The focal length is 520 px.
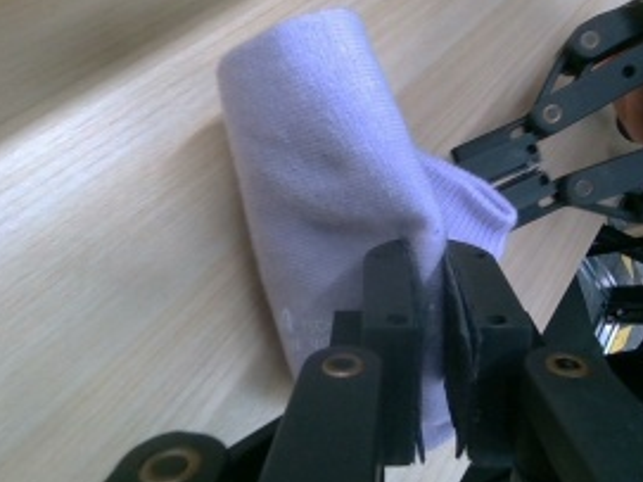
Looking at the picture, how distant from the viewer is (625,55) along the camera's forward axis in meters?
0.131

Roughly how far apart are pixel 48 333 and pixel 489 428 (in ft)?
0.305

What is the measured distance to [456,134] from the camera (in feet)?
0.612

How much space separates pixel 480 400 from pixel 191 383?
3.18 inches

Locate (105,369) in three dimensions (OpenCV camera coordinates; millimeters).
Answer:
(-48, 29, 119)

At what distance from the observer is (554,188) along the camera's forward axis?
140mm

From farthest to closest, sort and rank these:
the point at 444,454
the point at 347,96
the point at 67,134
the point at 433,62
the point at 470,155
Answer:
the point at 433,62, the point at 444,454, the point at 470,155, the point at 67,134, the point at 347,96

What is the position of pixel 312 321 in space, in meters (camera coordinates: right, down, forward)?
(-0.002, 0.016, 0.103)

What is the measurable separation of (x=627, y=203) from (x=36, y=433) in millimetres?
158

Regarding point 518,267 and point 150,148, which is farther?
point 518,267

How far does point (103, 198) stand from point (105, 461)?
5.9cm

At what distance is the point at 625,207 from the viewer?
0.140m

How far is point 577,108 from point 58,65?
5.13 inches

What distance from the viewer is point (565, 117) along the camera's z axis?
0.450 feet

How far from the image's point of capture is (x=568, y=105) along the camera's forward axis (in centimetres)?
13.7

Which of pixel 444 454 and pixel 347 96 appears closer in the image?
pixel 347 96

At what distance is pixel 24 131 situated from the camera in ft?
0.385

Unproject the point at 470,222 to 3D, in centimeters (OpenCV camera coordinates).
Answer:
(3.4, -0.4, 11.4)

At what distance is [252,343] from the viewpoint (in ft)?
0.451

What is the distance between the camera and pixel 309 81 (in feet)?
0.271

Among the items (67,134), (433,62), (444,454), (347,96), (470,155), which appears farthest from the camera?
(433,62)

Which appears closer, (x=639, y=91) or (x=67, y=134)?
(x=67, y=134)

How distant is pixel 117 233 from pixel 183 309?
0.023 metres
